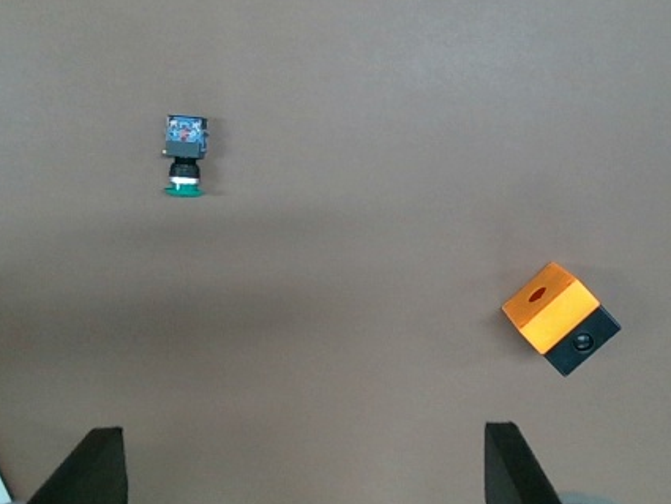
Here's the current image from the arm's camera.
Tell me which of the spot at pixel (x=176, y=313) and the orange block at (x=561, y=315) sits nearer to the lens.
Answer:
orange block at (x=561, y=315)
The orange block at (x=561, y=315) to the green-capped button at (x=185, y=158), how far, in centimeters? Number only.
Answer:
38.5
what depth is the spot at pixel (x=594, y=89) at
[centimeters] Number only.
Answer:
58.6
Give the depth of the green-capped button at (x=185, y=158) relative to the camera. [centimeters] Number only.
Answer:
59.4
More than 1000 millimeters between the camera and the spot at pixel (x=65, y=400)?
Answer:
no
